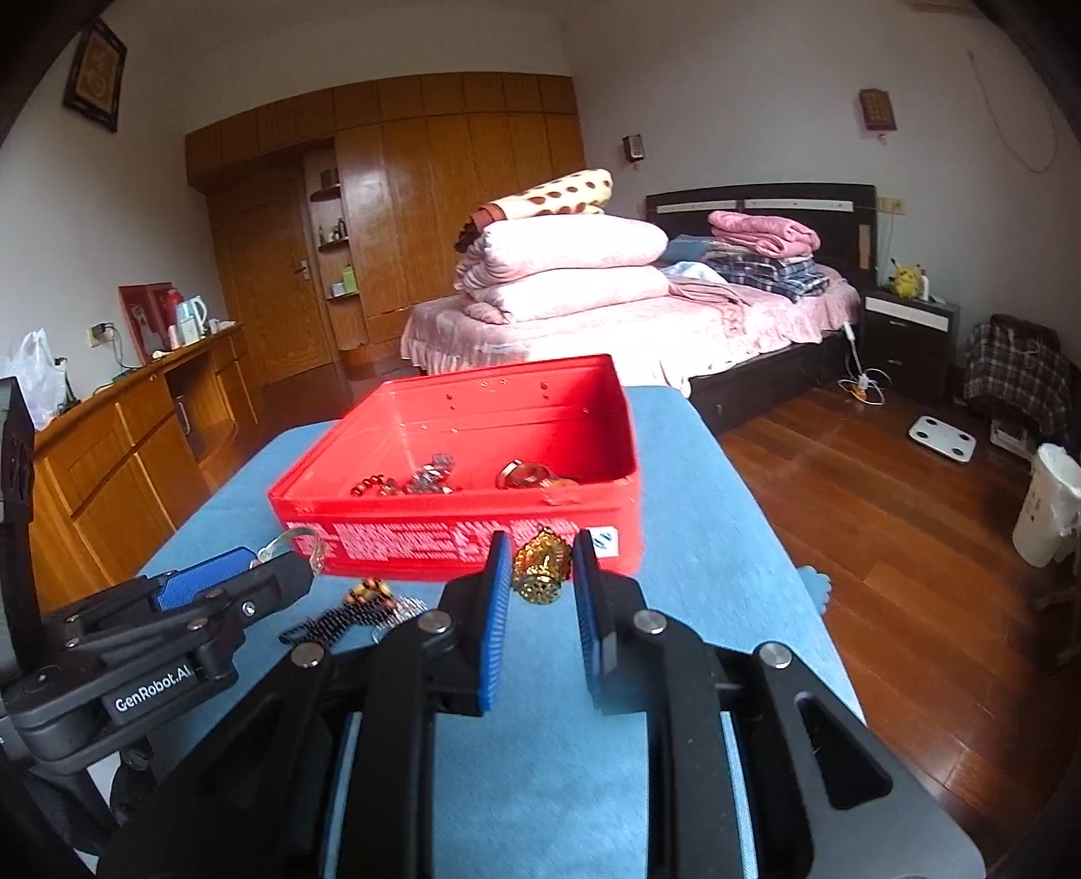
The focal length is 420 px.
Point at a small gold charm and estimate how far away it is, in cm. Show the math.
Position in the image: (542, 562)
Endpoints: (521, 547), (561, 587)
Apparent size = sqrt((561 - 521)^2 + (587 - 547)^2) = 57 px
Real size ≈ 1.8 cm
Distance from the camera = focal length * real size / apparent size = 420 * 1.8 / 57 = 13.3 cm
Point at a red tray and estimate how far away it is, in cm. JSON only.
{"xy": [561, 416], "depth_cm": 43.2}
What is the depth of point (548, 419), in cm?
43.4
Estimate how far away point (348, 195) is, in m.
2.65
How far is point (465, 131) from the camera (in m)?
2.82
